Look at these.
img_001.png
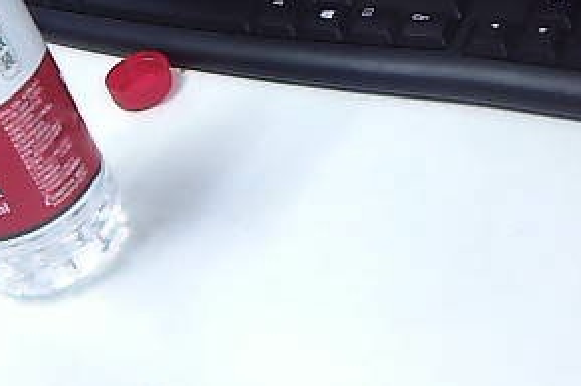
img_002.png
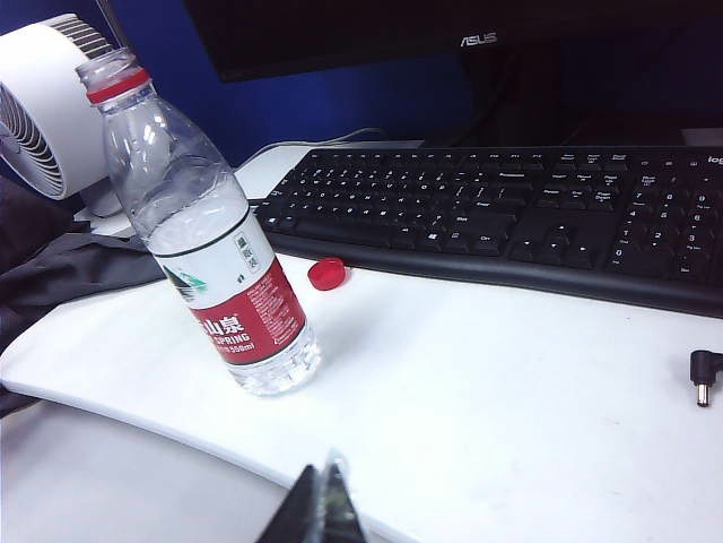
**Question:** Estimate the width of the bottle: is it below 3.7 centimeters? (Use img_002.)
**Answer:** No.

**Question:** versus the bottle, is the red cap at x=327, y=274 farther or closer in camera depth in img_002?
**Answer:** Farther.

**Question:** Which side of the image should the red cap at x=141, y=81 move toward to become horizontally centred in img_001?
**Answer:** Right.

